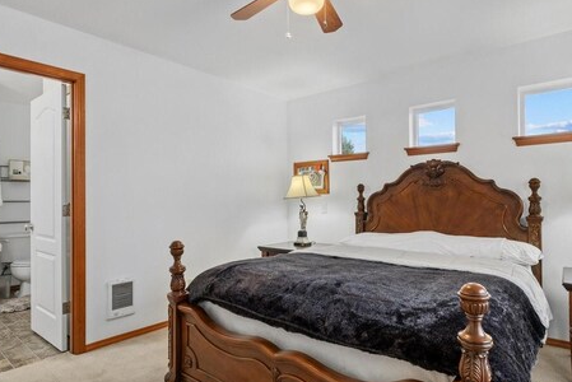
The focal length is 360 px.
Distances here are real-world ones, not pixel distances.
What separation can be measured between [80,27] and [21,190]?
3.04 m

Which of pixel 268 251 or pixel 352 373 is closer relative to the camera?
pixel 352 373

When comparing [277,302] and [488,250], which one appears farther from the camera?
[488,250]

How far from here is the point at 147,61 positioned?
11.4 feet

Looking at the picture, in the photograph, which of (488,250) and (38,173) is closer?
(488,250)

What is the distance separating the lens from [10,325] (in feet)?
11.9

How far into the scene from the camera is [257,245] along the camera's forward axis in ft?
14.8

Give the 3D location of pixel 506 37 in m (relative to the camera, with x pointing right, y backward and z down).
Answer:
(1.83, -2.93, -1.27)

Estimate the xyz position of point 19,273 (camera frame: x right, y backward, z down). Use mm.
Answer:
(-3127, -4428, 978)

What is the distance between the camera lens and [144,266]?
3.38 m

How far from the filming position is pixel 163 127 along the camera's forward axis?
11.7 ft

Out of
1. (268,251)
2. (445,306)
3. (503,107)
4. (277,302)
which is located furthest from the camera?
(268,251)

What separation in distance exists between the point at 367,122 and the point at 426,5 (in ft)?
5.37

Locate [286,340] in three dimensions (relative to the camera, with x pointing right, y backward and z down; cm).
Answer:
(0, -170, 71)

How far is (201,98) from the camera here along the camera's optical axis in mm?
3921

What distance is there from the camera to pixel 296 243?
13.3 feet

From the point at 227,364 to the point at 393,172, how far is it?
262cm

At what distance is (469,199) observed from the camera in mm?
3161

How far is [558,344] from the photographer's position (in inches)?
108

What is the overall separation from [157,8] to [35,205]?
215 centimetres

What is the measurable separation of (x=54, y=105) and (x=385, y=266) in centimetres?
299

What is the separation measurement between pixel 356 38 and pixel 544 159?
186cm

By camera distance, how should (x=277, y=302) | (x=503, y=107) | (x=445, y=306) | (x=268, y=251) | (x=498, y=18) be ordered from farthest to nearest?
(x=268, y=251) > (x=503, y=107) > (x=498, y=18) > (x=277, y=302) > (x=445, y=306)
